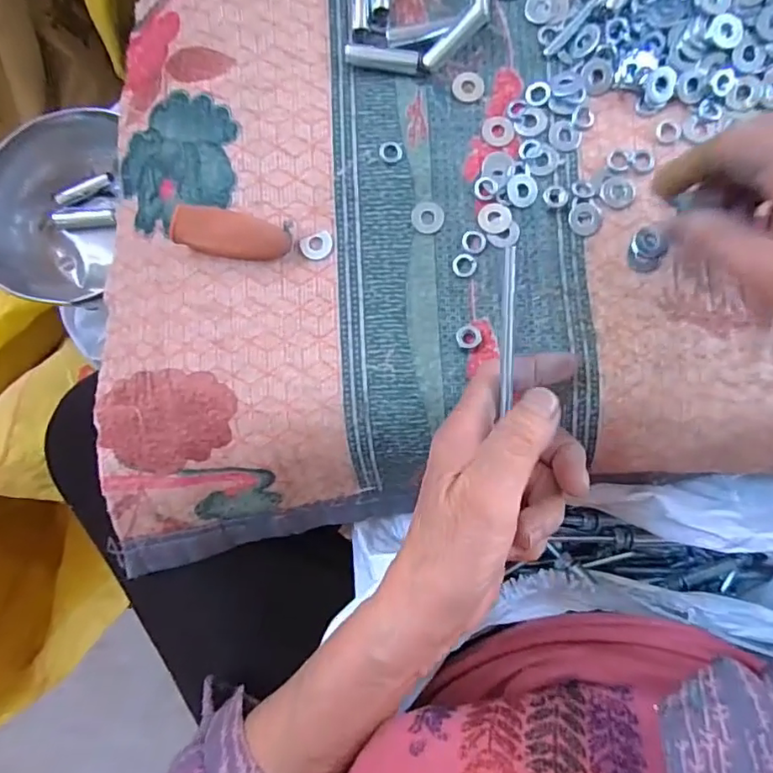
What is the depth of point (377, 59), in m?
0.313
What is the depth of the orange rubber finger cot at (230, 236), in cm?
31.1
